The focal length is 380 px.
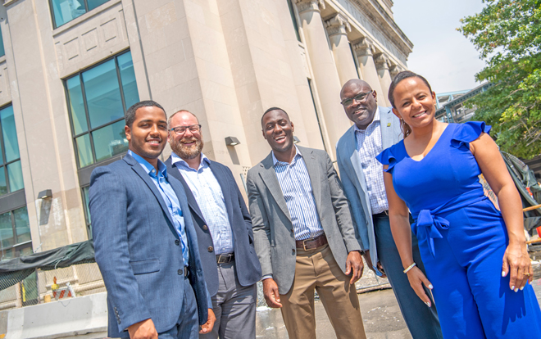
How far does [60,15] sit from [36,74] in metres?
2.39

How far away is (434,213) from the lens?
8.09 feet

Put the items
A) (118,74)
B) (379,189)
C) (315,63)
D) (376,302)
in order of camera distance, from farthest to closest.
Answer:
1. (315,63)
2. (118,74)
3. (376,302)
4. (379,189)

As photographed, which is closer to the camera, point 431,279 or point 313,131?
point 431,279

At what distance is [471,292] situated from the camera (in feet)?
7.54

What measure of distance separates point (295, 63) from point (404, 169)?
43.4 ft

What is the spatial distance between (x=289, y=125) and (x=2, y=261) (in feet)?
36.1

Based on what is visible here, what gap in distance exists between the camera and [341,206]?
3811mm

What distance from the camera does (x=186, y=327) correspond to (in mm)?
2639

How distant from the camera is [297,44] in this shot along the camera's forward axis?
15594 mm

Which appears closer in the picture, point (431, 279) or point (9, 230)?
point (431, 279)

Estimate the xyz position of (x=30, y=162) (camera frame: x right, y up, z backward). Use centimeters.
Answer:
(-908, 26, -1436)

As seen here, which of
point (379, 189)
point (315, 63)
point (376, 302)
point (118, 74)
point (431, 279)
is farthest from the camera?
point (315, 63)

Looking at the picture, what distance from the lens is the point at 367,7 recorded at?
82.0 feet

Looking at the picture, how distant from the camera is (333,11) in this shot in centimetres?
2034

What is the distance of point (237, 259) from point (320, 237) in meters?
0.84

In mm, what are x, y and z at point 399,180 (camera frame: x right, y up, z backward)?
(892, -76, -2619)

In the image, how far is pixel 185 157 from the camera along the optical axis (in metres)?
3.90

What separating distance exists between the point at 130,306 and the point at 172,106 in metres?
9.65

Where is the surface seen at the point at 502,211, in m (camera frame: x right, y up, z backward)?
(1.41, -0.26, -2.32)

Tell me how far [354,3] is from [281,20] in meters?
10.7

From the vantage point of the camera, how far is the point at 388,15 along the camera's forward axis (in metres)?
28.2

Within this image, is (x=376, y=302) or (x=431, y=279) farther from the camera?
(x=376, y=302)
